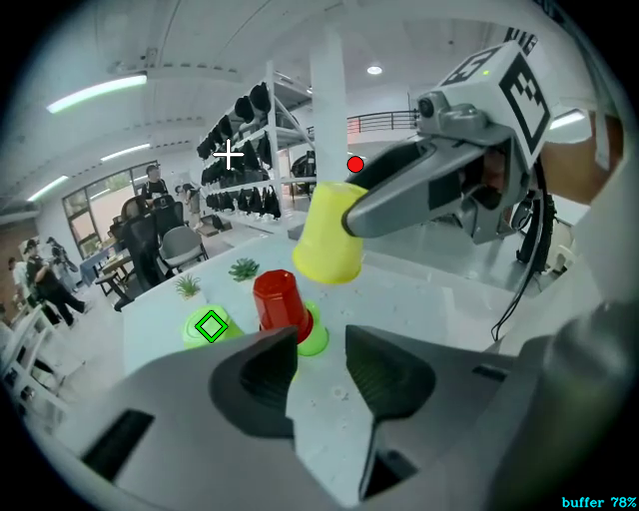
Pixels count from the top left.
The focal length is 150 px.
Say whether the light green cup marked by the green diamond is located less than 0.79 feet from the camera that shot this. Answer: Yes.
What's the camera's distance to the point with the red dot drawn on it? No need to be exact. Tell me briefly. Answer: The camera is 17 feet from the point with the red dot drawn on it.
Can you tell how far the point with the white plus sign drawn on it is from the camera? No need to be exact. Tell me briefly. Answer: Estimated at 4 feet.
